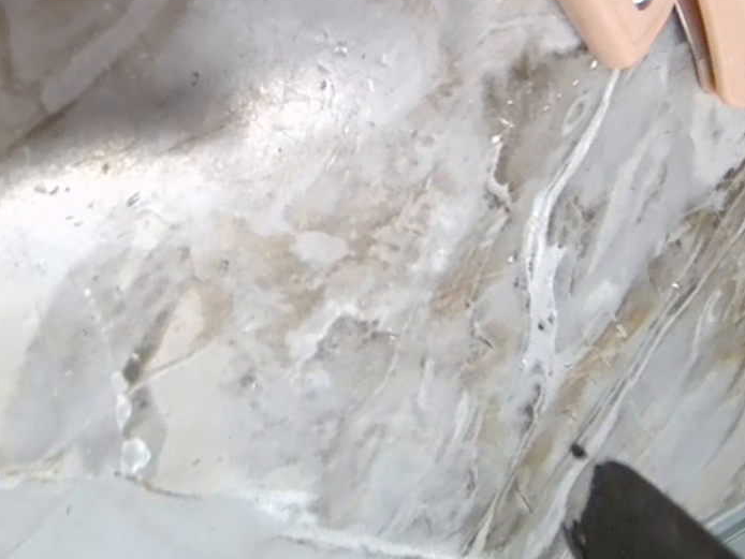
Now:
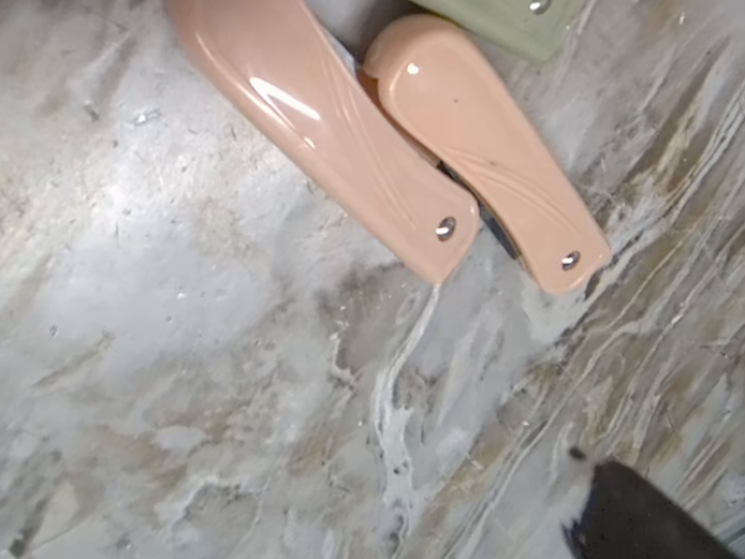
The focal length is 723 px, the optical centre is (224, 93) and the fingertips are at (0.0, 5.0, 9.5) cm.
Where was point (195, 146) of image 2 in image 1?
out of view
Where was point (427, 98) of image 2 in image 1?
out of view
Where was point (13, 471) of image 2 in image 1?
[134, 266]
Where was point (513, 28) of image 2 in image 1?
out of view
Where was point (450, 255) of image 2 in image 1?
[643, 34]
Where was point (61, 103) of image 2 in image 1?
out of view
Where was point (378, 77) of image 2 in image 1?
out of view
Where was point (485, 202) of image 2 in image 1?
out of view
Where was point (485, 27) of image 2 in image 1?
out of view
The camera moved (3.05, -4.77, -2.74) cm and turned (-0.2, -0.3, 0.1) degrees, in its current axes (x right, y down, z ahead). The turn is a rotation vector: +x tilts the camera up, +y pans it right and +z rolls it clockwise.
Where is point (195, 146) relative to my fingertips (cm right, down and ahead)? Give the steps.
Same point in image 1: out of view, so can't triangulate
Estimated depth ≈ 14.5 cm
Right of the camera = (x − centre x) × depth / focal length = (195 − 224) × 14.5 / 723 = -0.6 cm
Down from the camera = (y − centre y) × depth / focal length = (146 − 93) × 14.5 / 723 = 1.1 cm
Offset = (right, down, depth) − fingertips = (-0.6, 1.1, 14.5) − (0.0, 5.0, 9.5) = (-0.6, -3.9, 5.0) cm
Would closing now pinch that exact spot? no
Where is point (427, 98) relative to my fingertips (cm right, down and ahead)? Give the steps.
Same point in image 1: out of view, so can't triangulate
Estimated depth ≈ 14.9 cm
Right of the camera = (x − centre x) × depth / focal length = (427 − 224) × 14.9 / 723 = 4.2 cm
Down from the camera = (y − centre y) × depth / focal length = (98 − 93) × 14.9 / 723 = 0.1 cm
Offset = (right, down, depth) − fingertips = (4.2, 0.1, 14.9) − (0.0, 5.0, 9.5) = (4.2, -4.9, 5.4) cm
Would closing now pinch that exact spot? no
